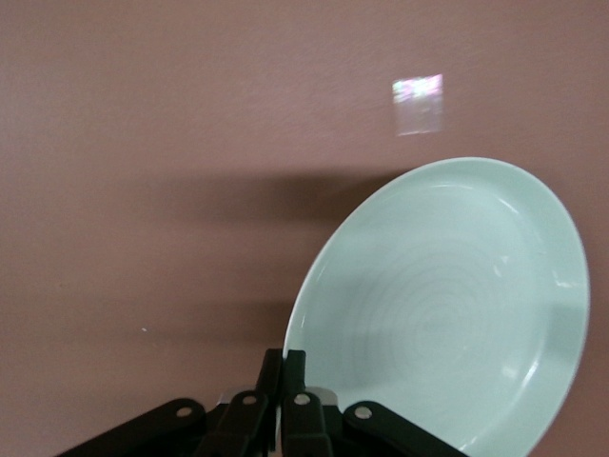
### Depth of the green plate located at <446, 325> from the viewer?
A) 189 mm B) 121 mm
A

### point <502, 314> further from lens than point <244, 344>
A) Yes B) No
B

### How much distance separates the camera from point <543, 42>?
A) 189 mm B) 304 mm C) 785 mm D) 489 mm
A

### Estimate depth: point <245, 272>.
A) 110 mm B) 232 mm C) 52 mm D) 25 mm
B

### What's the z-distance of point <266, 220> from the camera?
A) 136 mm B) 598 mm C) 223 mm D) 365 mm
C

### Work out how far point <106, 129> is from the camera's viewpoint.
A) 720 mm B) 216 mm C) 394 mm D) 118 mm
B

